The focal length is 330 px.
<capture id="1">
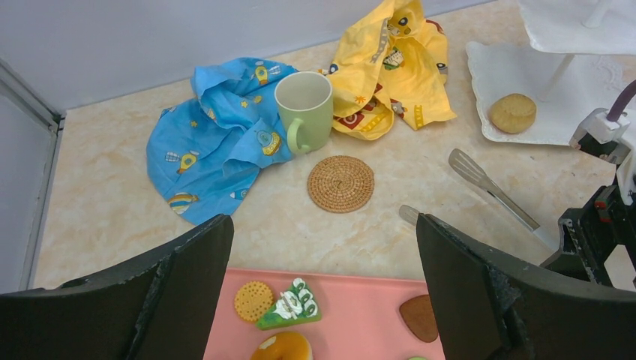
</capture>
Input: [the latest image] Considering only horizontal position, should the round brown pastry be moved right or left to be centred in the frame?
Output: Left
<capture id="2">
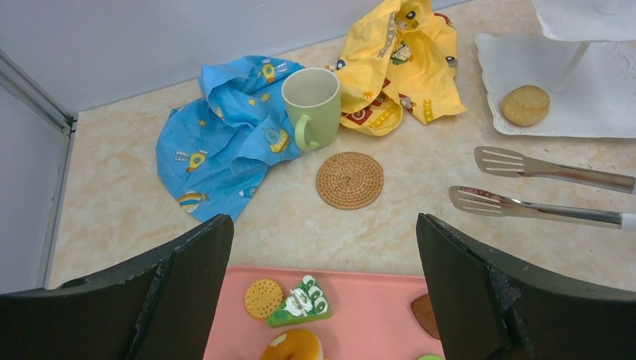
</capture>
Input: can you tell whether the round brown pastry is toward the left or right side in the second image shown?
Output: Right
